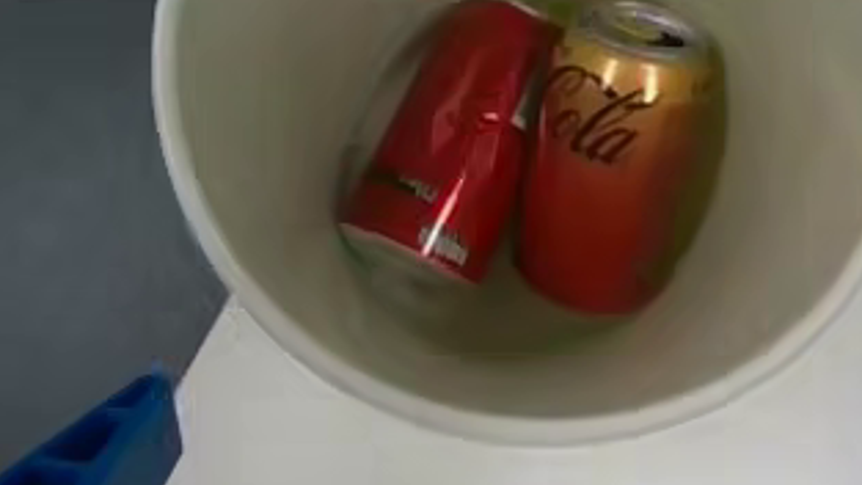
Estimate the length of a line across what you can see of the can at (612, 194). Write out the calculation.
Real size ≈ 12.4 cm
Endpoints: (583, 311), (659, 9)
Size in pixels = √((659 - 583)² + (311 - 9)²) = 311 px
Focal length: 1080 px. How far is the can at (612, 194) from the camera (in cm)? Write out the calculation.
Depth = focal length · real size / size in pixels = 1080 · 12.4 / 311 = 43.1 cm
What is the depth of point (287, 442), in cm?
47.6
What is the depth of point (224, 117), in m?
0.315
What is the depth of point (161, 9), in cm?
28.6
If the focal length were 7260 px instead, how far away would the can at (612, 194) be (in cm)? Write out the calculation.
Depth = focal length · real size / size in pixels = 7260 · 12.4 / 311 = 289.5 cm
